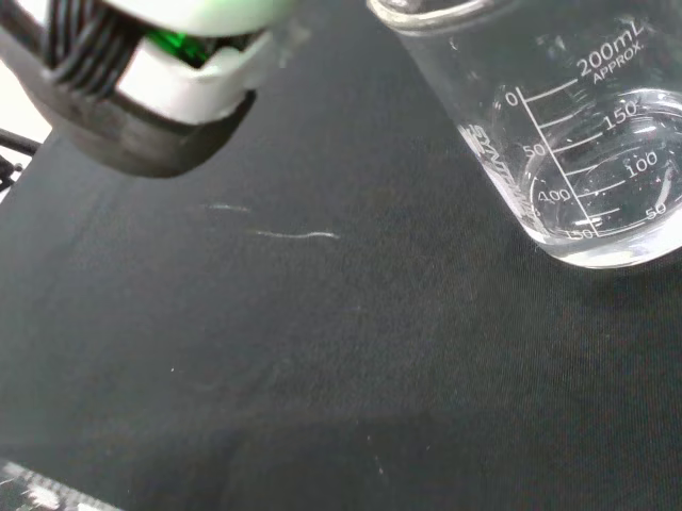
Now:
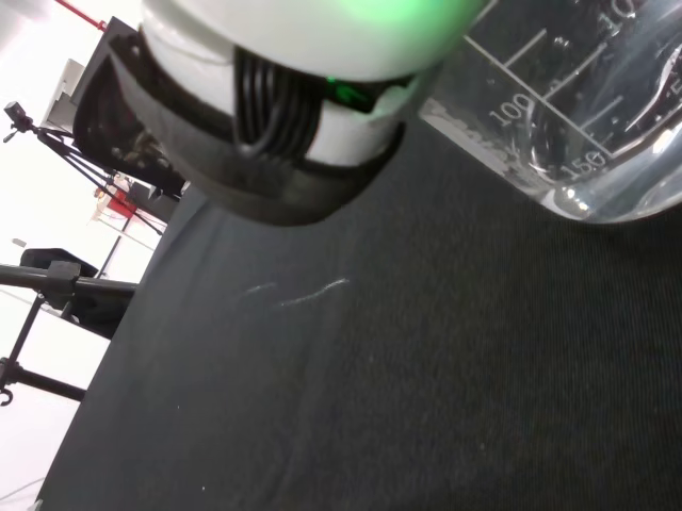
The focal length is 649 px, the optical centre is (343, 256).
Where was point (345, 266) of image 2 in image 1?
[333, 222]
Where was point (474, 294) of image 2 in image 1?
[458, 284]
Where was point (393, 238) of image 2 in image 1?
[385, 214]
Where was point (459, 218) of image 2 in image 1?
[449, 220]
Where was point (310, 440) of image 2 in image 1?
[295, 355]
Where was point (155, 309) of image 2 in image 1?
[77, 184]
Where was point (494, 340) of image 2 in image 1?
[471, 322]
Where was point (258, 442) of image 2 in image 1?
[236, 345]
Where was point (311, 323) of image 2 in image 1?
[294, 260]
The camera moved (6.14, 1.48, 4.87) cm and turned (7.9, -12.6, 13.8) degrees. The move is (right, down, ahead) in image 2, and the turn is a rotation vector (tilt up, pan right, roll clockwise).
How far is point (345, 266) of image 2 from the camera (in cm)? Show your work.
In image 1: (333, 222)
Lens distortion: small
With the camera's turn undone = (333, 222) rotated by (-7.9, 12.6, -13.8) degrees = (479, 297)
Parallax in x = 479 - 345 = 134 px
Pixels from centre = 479 - 343 = 136 px
Depth = (focal length * move right - pixels from centre * move ahead) / parallax = (649 * 6.14 - 136 * 4.87) / 134 = (3984.86 - 662.32) / 134 = 3322.54 / 134 = 24.8 cm
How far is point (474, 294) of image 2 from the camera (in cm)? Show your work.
In image 1: (458, 284)
Lens distortion: small
With the camera's turn undone = (458, 284) rotated by (-7.9, 12.6, -13.8) degrees = (630, 330)
Parallax in x = 630 - 474 = 156 px
Pixels from centre = 630 - 343 = 287 px
Depth = (focal length * move right - pixels from centre * move ahead) / parallax = (649 * 6.14 - 287 * 4.87) / 156 = (3984.86 - 1397.69) / 156 = 2587.17 / 156 = 16.6 cm
